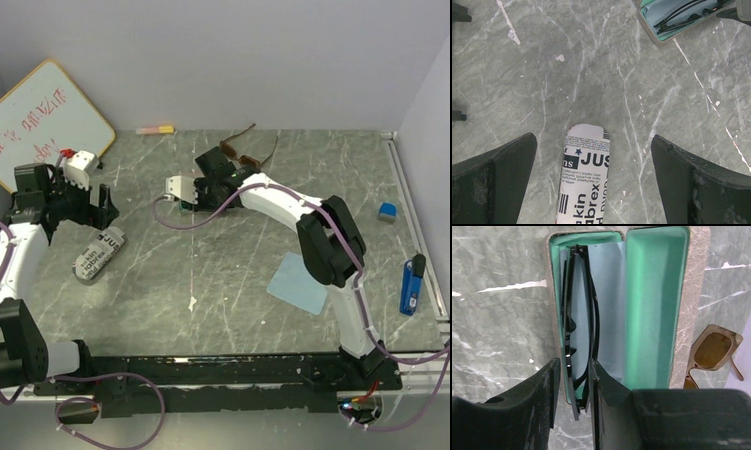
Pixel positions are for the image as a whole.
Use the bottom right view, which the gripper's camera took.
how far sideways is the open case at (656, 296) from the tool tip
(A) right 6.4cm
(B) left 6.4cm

(A) right 6.4cm

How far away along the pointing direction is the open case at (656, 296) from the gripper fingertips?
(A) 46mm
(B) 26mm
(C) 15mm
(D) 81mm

(A) 46mm

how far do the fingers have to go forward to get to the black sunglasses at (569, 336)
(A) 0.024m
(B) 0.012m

(A) 0.024m

